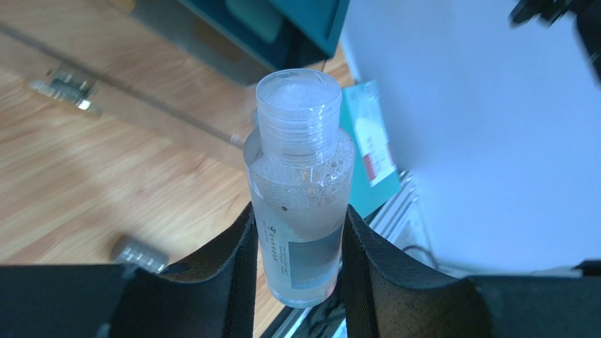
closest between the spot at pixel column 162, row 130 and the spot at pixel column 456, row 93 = spot at pixel column 162, row 130
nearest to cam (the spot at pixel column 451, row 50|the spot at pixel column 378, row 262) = spot at pixel column 378, row 262
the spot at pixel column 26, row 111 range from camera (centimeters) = 25.6
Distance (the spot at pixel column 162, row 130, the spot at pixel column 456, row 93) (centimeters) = 48.7
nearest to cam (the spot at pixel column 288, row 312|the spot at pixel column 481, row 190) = spot at pixel column 288, row 312
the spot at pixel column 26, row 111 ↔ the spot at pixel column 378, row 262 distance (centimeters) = 32.0
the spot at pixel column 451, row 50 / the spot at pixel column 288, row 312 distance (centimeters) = 50.4
